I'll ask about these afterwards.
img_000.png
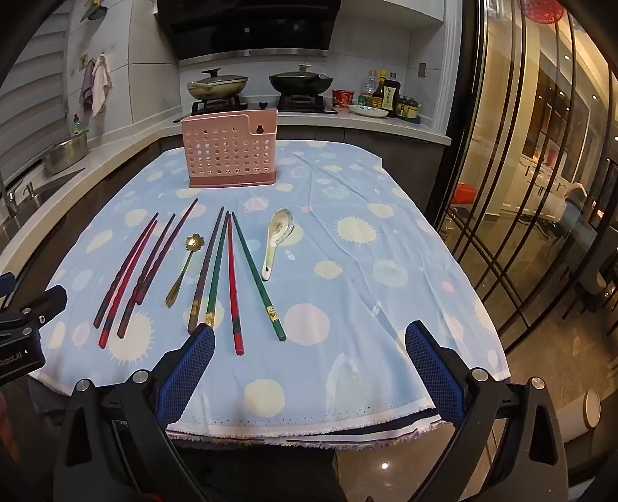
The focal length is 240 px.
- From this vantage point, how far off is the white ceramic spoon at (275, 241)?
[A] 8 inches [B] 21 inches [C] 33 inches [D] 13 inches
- D
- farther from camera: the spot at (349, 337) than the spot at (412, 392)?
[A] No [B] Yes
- B
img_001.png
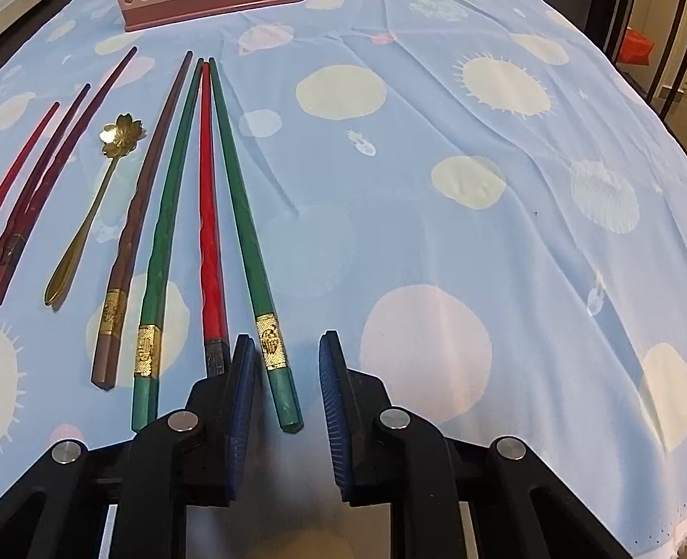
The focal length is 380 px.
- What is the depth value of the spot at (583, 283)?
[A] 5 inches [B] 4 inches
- A
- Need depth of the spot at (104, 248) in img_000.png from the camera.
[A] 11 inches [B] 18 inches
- A
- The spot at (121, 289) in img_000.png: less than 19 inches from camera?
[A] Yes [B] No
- A
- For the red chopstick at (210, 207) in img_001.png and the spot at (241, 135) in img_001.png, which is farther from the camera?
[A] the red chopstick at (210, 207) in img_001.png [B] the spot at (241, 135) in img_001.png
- B
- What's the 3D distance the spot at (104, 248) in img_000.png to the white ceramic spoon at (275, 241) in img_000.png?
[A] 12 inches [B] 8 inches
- A
